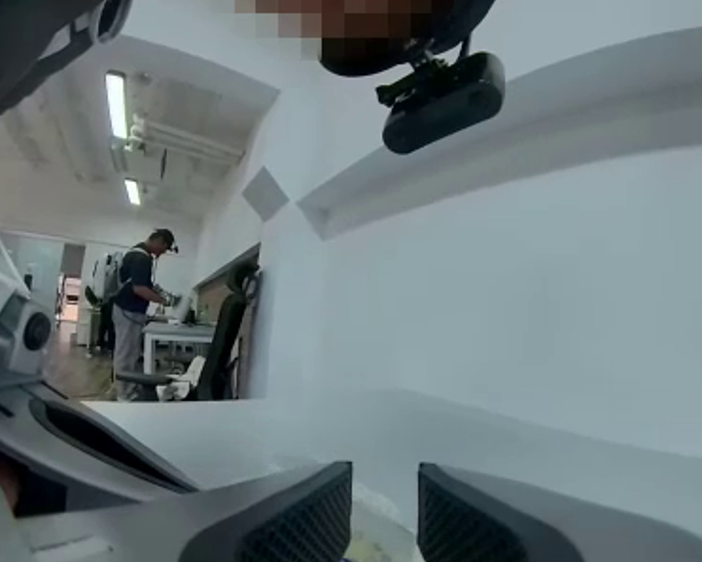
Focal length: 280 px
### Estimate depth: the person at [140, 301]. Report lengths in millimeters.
2430 mm

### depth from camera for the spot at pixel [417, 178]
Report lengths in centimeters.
95.0 cm

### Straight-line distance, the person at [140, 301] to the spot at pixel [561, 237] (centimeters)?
309.3 cm

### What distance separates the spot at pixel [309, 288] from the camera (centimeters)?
135.5 cm

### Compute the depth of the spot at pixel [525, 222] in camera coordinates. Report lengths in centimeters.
61.0 cm

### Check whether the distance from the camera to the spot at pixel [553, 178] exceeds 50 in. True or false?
false

